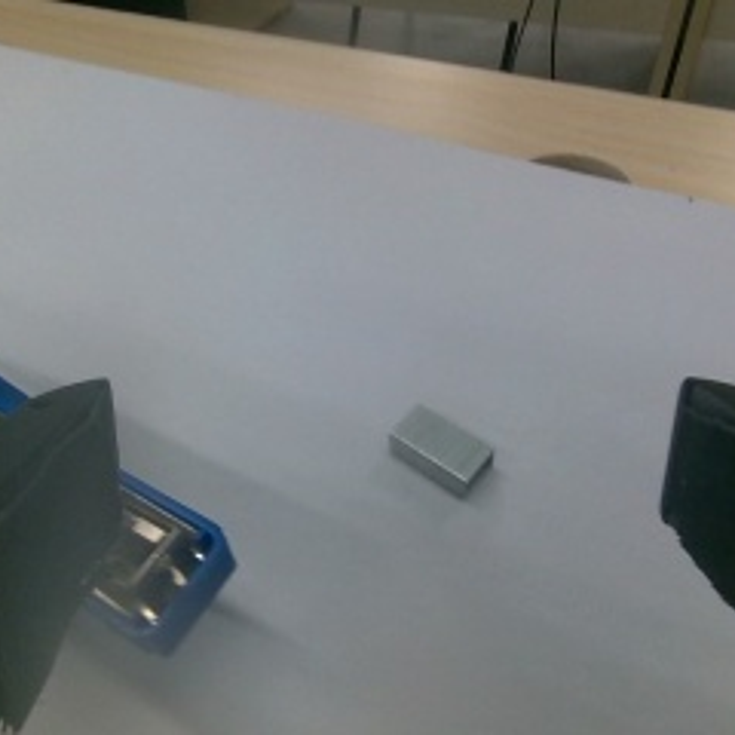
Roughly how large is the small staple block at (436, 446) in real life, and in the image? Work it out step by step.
True span ≈ 2.4 cm
Endpoints: (401, 424), (478, 473)
Span in the image = √((478 − 401)² + (473 − 424)²) = 91 px
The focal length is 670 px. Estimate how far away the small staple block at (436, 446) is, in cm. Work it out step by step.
Distance from the camera = focal length × true span / span in the image = 670 × 2.4 / 91 = 17.7 cm
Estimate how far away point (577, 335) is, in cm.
19.4
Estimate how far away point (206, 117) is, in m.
0.302
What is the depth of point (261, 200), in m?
0.256
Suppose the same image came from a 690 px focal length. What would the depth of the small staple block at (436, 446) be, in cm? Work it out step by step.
Distance from the camera = focal length × true span / span in the image = 690 × 2.4 / 91 = 18.2 cm
